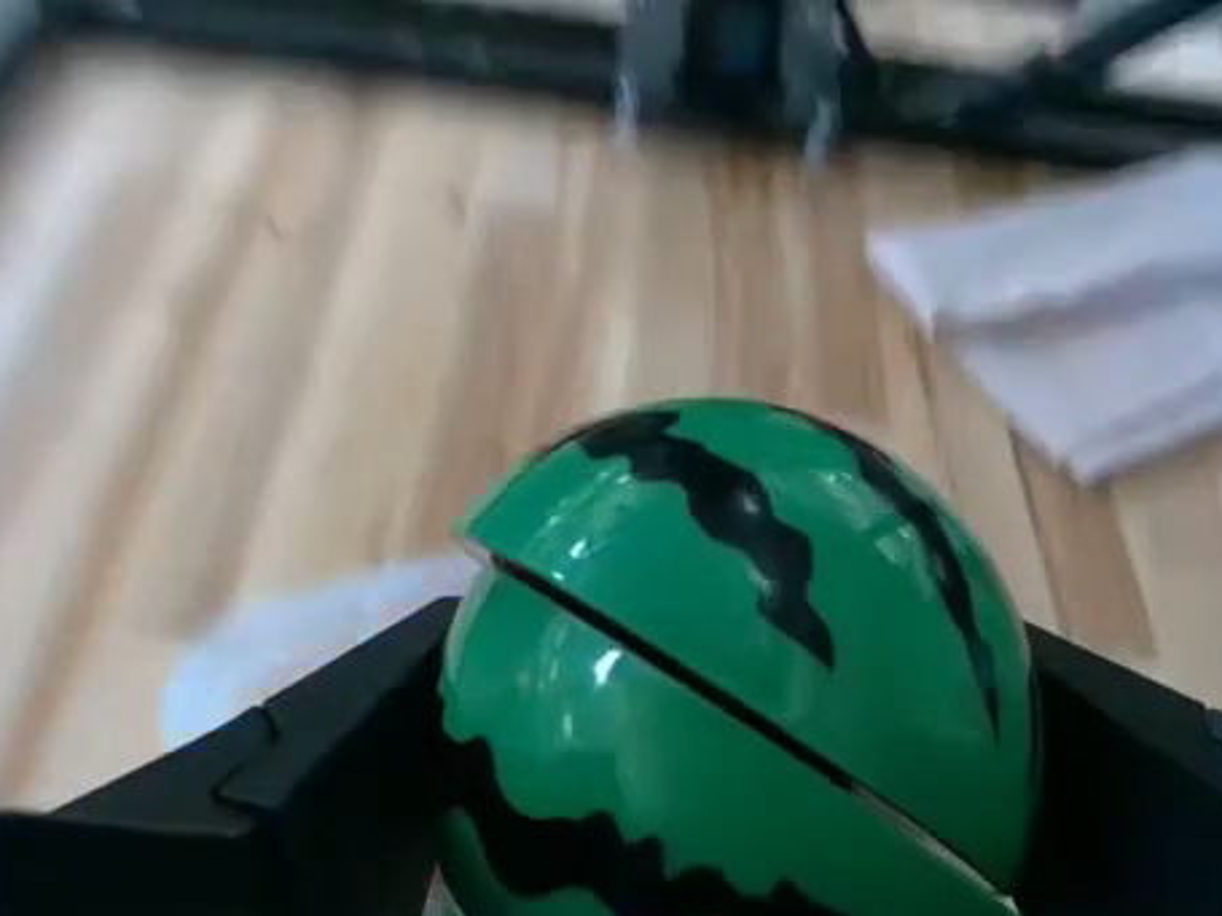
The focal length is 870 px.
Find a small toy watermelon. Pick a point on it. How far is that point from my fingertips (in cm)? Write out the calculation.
Where the fingertips would meet: at (723, 644), depth ~ 11.0 cm
Small toy watermelon: at (734, 683), depth ~ 6.6 cm
Ahead = object depth - fingertip depth = 6.6 - 11.0 = -4.4 cm
Right of the fingertips ~ -0.3 cm
Down from the fingertips ~ -0.5 cm
Straight-line distance = sqrt(ahead**2 + right**2 + down**2) = sqrt((-4.4)**2 + (-0.3)**2 + (-0.5)**2) = 4.4 cm
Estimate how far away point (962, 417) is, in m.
0.401
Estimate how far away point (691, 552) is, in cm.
7.0
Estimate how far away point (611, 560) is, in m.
0.071
